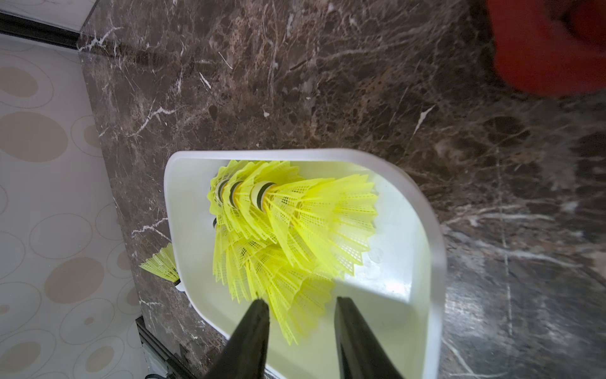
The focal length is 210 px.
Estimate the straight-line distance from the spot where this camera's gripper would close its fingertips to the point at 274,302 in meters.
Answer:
0.09

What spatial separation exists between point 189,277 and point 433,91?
0.909 feet

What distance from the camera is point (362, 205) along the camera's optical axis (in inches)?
5.99

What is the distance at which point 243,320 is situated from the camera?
78 mm

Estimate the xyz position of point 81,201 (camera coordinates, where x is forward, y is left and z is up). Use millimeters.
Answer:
(552, 575, -32)

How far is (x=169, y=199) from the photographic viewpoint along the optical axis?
220 mm

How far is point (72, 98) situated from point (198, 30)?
21.58 inches

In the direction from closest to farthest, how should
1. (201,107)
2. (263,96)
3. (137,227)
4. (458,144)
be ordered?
(458,144), (263,96), (201,107), (137,227)

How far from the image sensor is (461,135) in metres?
0.13

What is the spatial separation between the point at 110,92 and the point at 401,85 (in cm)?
54.4

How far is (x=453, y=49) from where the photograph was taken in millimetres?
122

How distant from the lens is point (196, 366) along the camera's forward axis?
445 millimetres

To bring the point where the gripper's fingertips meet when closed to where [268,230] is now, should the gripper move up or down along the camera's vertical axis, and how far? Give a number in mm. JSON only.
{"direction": "up", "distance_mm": 20}

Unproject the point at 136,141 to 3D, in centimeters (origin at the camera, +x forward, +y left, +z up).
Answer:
(39.7, 31.0, 8.1)

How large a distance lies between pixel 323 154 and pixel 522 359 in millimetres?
172

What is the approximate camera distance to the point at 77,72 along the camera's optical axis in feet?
1.78

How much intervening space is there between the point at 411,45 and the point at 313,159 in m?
0.10

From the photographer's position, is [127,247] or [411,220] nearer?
[411,220]

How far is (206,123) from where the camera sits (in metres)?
0.27

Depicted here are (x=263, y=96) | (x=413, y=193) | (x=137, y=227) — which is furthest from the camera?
(x=137, y=227)

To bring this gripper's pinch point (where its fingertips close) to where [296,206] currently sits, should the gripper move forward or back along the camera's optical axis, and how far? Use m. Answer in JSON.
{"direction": "forward", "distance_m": 0.050}

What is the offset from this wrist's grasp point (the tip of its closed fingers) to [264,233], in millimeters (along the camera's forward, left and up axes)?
(77, 31, 16)

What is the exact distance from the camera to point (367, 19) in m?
0.14

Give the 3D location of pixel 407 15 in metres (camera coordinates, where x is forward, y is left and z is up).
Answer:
(0.131, -0.065, 0.100)

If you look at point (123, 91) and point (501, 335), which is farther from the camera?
point (123, 91)

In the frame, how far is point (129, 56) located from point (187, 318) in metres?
0.45

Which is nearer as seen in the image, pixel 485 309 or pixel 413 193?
pixel 413 193
